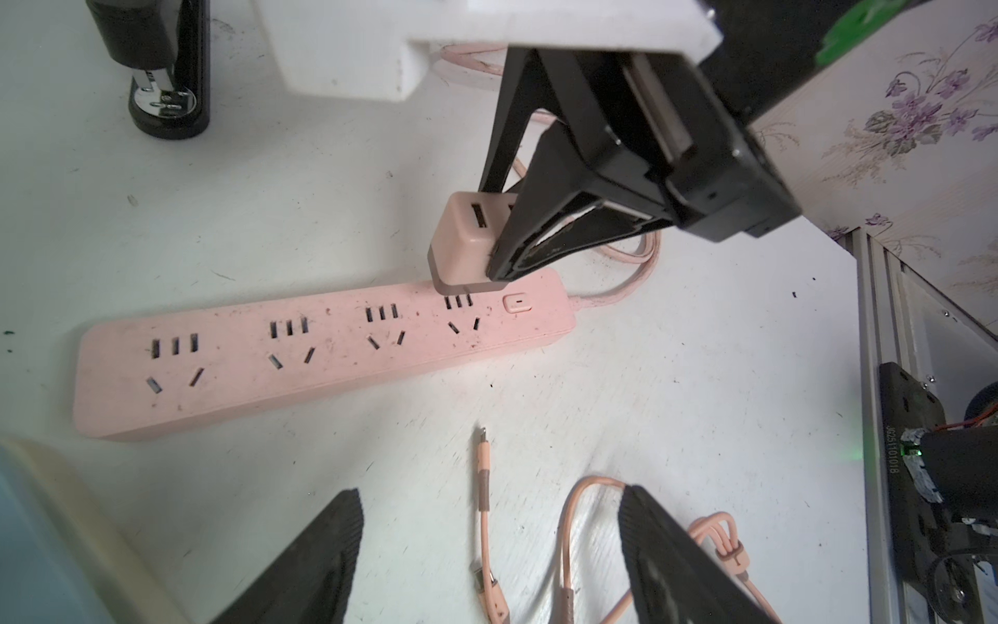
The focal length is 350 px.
Input: offset fingertips→the pink power strip @ 178,371, gripper frame, all three axes
A) 130 millimeters left / 1 millimeter up / 56 millimeters forward
B) 130 millimeters right / 1 millimeter up / 56 millimeters forward
Output: A) 130 millimeters left / 1 millimeter up / 56 millimeters forward
